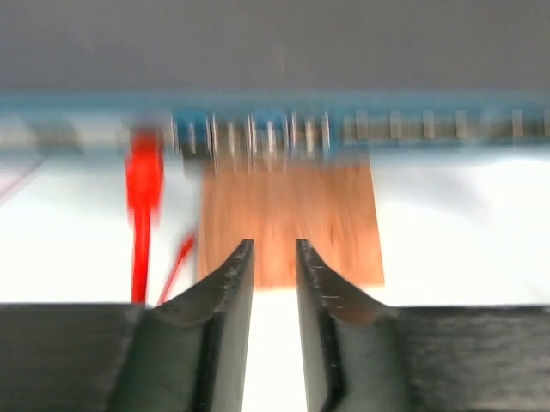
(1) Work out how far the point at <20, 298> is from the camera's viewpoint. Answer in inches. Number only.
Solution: 15.3
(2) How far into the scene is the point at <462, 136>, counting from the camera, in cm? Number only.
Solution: 15.3
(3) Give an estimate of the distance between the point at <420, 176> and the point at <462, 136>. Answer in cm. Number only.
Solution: 32.0
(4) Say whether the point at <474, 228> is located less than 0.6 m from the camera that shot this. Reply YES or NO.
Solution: YES
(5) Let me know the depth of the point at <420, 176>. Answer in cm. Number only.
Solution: 45.4
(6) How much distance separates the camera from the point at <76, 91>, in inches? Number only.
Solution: 4.6
